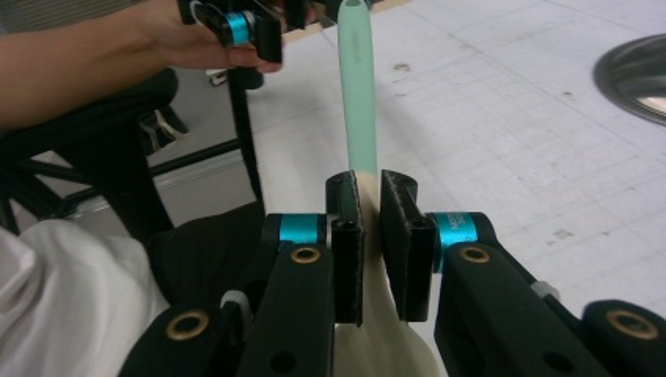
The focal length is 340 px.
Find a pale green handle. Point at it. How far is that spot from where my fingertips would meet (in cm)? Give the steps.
Where the fingertips would meet: pixel (359, 208), depth ≈ 11.2 cm
Pale green handle: pixel (354, 35), depth ≈ 12.8 cm
Ahead = object depth - fingertip depth = 12.8 - 11.2 = 1.6 cm
Right of the fingertips ≈ -0.1 cm
Down from the fingertips ≈ -6.4 cm
Straight-line distance = √(ahead² + right² + down²) = √(1.6² + (-0.1)² + (-6.4)²) = 6.6 cm
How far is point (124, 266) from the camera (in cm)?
27.6
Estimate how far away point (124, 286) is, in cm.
25.7
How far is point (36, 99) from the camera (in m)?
0.320
